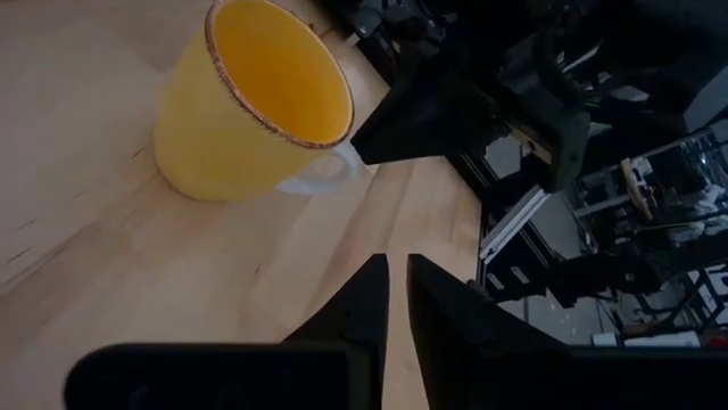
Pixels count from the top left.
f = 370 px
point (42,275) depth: 164 mm
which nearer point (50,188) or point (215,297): Point (50,188)
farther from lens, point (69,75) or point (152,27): Point (152,27)
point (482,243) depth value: 508 mm
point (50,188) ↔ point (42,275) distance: 43 mm
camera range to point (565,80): 177 mm
